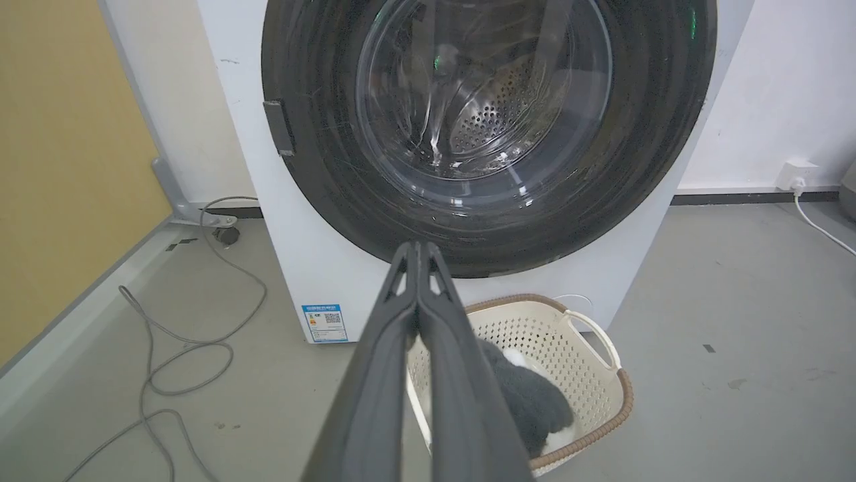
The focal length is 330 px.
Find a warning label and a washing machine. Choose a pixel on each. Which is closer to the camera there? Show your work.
Warning label: pixel (322, 315), depth ≈ 60.6 cm
Washing machine: pixel (479, 126), depth ≈ 46.4 cm
Comparison: 46.4 < 60.6
Closer: washing machine
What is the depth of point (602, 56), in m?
0.38
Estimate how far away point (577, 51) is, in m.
0.38
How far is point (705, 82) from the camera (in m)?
0.35
